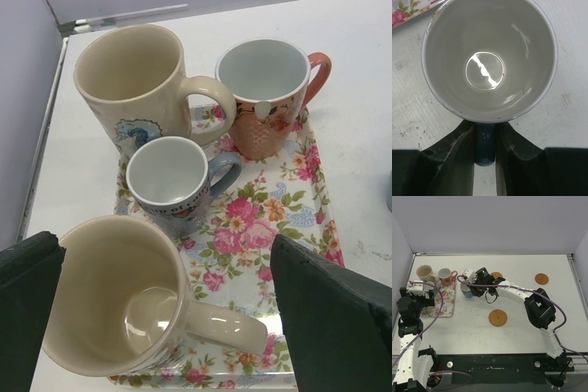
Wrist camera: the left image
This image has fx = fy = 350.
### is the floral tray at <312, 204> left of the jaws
No

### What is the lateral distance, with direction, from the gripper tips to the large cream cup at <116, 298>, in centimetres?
left 4.5

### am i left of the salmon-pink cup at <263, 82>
Yes

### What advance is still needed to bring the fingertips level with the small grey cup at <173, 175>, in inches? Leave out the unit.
5.6

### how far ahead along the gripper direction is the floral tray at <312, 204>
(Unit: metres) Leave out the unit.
0.139

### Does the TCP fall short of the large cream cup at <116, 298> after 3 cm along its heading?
Yes

